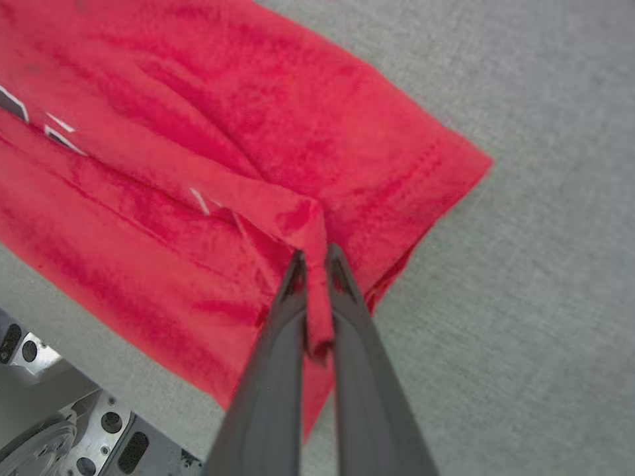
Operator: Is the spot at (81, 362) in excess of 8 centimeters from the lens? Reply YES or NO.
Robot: YES
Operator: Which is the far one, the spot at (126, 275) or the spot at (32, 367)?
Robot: The spot at (32, 367)
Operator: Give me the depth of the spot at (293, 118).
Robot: About 12.6 centimeters
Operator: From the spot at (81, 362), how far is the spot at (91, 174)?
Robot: About 9.5 centimeters
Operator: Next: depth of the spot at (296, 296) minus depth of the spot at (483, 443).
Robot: About -4.3 centimeters
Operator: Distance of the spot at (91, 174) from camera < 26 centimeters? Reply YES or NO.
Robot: YES
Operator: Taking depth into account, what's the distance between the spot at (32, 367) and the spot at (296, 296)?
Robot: About 50.7 centimeters
